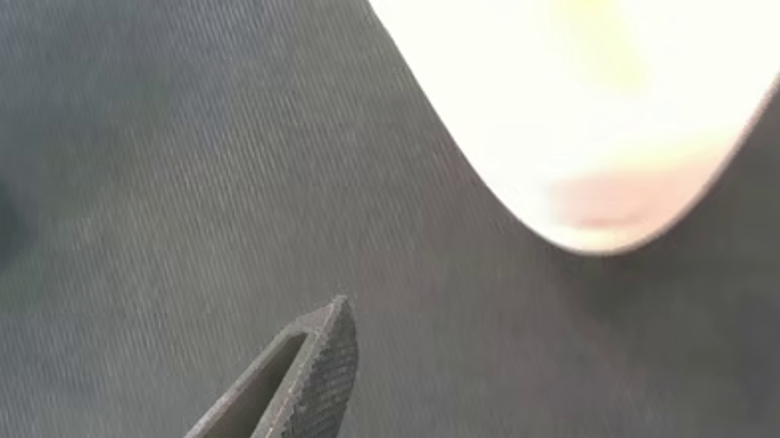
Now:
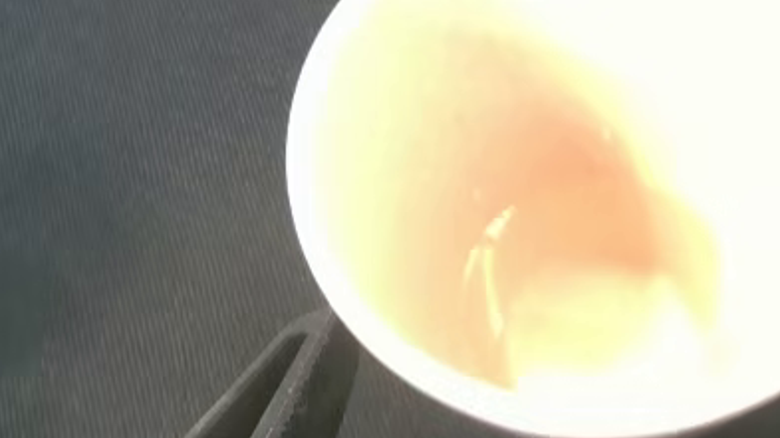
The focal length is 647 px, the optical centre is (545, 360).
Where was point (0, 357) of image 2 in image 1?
[61, 200]
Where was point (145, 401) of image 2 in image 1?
[197, 234]
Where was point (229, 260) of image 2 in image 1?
[263, 107]
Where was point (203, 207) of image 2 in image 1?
[235, 58]
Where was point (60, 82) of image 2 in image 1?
out of view
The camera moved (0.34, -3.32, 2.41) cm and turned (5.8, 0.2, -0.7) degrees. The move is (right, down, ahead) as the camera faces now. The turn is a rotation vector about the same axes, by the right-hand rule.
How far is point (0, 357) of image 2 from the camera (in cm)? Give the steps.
In image 1: (61, 200)
Lens distortion: small
Without the rotation = (61, 200) rotated by (-5.8, -0.2, 0.7) degrees = (69, 262)
Disparity in y = 262 - 357 = -95 px
Pixels from centre = 262 - 360 = -98 px
Depth = (focal length * move down - pixels from centre * move ahead) / disparity = (647 * (-3.32) - (-98) * 2.41) / (-95) = (-2148.04 - (-236.18)) / (-95) = -1911.86 / (-95) = 20.1 cm
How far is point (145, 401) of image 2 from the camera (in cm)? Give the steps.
In image 1: (197, 234)
Lens distortion: small
Without the rotation = (197, 234) rotated by (-5.8, -0.2, 0.7) degrees = (200, 297)
Disparity in y = 297 - 401 = -104 px
Pixels from centre = 297 - 360 = -63 px
Depth = (focal length * move down - pixels from centre * move ahead) / disparity = (647 * (-3.32) - (-63) * 2.41) / (-104) = (-2148.04 - (-151.83)) / (-104) = -1996.21 / (-104) = 19.2 cm
